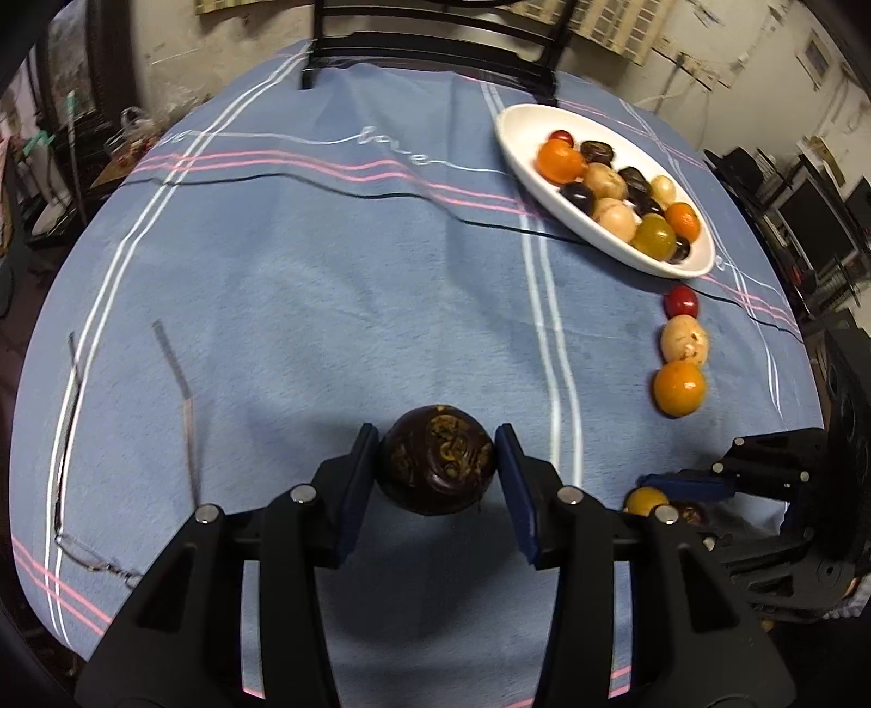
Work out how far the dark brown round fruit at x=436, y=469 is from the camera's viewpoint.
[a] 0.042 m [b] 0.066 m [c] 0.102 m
[c]
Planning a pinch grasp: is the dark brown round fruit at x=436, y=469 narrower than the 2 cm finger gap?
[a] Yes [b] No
[b]
